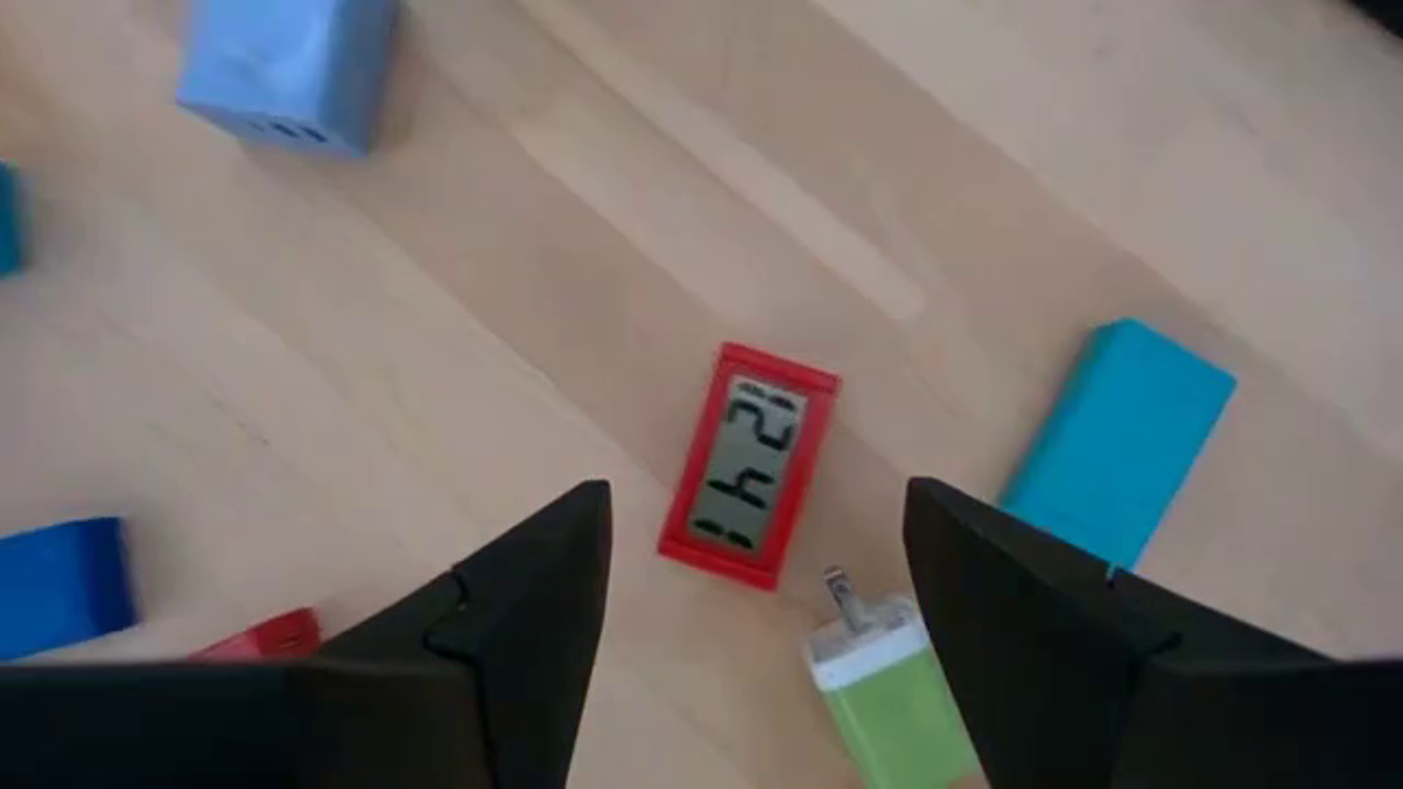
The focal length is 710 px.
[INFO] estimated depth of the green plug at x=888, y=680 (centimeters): 17.1
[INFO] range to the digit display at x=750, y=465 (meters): 0.197
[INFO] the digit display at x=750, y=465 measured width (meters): 0.034
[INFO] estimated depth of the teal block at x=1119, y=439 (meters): 0.188
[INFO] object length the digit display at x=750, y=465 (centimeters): 6.2
